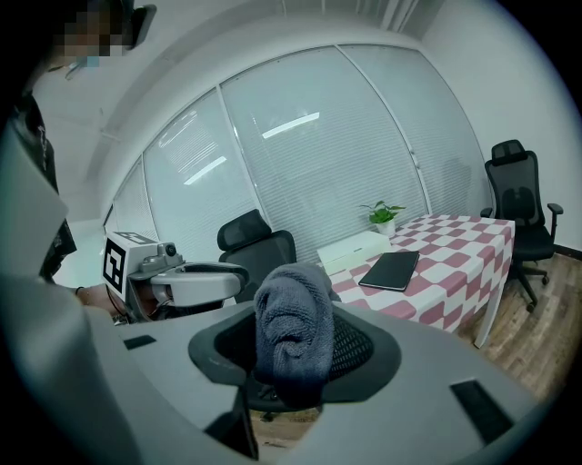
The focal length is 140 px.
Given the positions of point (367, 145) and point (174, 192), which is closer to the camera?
point (367, 145)

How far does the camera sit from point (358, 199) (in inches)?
32.17

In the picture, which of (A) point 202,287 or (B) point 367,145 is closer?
(A) point 202,287

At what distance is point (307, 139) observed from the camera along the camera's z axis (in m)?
0.797

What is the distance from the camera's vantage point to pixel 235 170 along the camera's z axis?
86.1cm

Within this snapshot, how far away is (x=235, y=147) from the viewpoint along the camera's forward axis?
0.828 metres

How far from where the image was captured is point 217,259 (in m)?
0.960

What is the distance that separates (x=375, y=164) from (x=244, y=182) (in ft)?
2.896

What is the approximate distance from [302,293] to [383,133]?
3.778 feet

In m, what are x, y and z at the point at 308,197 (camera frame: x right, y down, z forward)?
(0.109, -0.222, 0.855)

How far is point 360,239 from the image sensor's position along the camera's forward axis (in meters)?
0.683

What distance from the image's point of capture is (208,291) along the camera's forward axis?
4.52 inches

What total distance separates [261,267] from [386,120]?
1.331 metres

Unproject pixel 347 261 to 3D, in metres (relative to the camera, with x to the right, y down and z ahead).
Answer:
(0.246, 0.127, 0.568)

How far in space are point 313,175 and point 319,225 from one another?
0.325 meters

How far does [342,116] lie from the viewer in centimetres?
74.1

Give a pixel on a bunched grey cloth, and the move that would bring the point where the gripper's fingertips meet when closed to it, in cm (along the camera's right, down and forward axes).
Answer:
(293, 331), offset (0.8, 0.4, -3.8)

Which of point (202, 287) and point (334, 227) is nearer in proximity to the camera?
point (202, 287)
